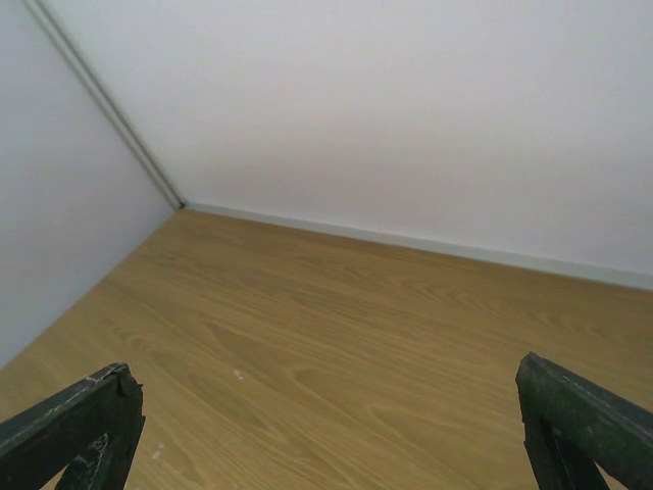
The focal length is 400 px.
How far into the scene is the white back wall at <408, 123>, counting from the camera? Use cm. 45.5
What's the distance between the white back wall at <408, 123> and pixel <115, 37>? Use cm. 51.6
From this vantage point, how far off is pixel <115, 37>? Use cm. 64.3
Which one is closer up, pixel <394, 223> or pixel <93, 389>? pixel <93, 389>
Where along the depth axis is pixel <72, 215>, counting from the camera? Use cm. 79.1
How far does the camera sit from pixel <531, 428>? Use cm. 9.0
